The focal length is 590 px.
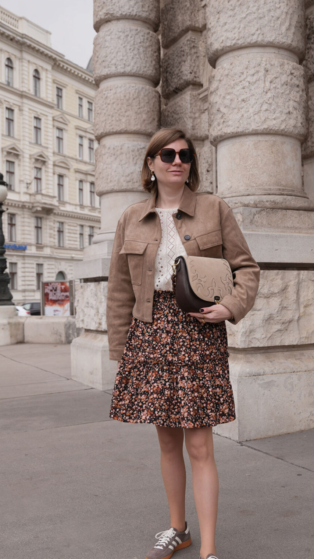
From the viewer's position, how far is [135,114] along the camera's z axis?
23.2 feet

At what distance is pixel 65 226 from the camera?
5083 cm

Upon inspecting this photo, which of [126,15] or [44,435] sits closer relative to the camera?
[44,435]

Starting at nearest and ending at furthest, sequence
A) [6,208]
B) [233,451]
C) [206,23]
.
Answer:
[233,451], [206,23], [6,208]

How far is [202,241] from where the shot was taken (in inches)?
101

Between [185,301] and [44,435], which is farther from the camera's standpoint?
[44,435]

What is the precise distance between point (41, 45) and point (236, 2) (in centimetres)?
4726

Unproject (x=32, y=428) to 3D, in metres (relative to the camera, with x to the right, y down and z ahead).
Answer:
(-1.05, 1.26, 4.98)

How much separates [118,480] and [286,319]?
195cm

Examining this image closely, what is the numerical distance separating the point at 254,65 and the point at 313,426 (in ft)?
9.91

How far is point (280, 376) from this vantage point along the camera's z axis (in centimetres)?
452

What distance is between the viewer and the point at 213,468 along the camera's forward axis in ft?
8.13

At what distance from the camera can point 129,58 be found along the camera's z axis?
706 centimetres

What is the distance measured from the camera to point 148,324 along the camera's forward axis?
101 inches

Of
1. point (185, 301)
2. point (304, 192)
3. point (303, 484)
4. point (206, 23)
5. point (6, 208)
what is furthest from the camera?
point (6, 208)

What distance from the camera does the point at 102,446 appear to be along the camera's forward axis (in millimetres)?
4330

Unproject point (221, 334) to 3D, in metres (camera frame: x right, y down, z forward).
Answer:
(0.28, 0.24, 2.57)

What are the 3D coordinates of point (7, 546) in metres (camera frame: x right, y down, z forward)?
(-0.69, 1.23, 2.68)

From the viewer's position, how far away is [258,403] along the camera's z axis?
4.42 m

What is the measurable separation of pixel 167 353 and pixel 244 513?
109 cm

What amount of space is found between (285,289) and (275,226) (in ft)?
1.78

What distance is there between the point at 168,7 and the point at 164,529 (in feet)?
21.4

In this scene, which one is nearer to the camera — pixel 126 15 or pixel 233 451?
pixel 233 451
